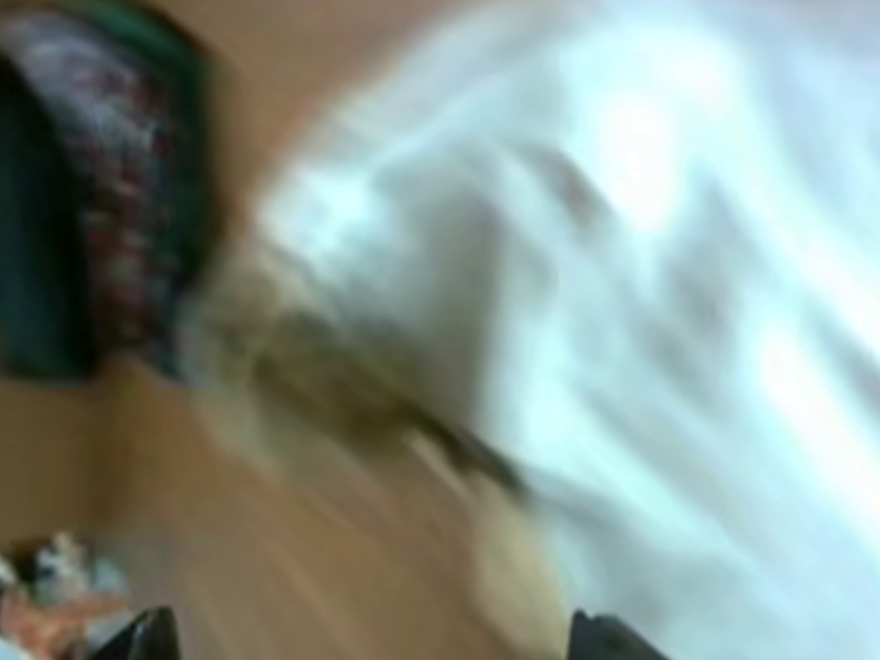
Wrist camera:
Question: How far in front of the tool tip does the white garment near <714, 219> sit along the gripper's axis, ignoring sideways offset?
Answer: 9.8 cm.

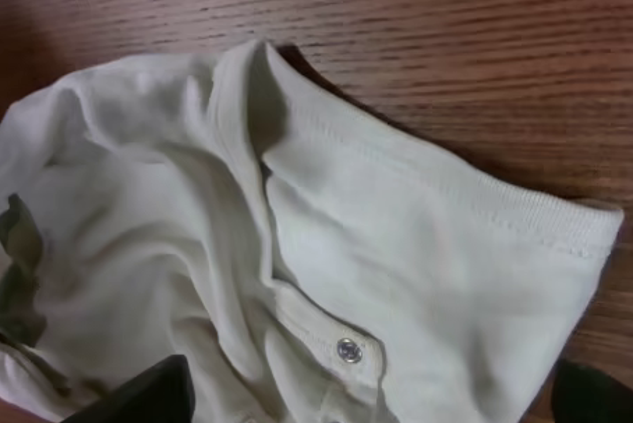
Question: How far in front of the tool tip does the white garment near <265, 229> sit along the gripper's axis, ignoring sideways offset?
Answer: 7.6 cm.

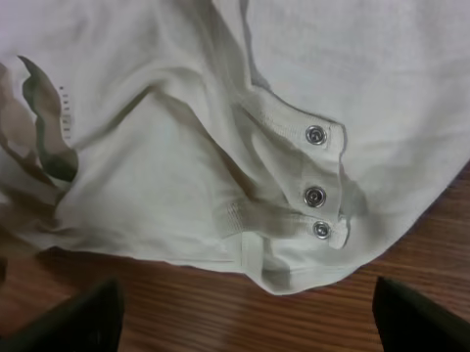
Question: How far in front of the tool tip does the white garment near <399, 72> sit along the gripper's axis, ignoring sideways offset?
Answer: 5.8 cm.

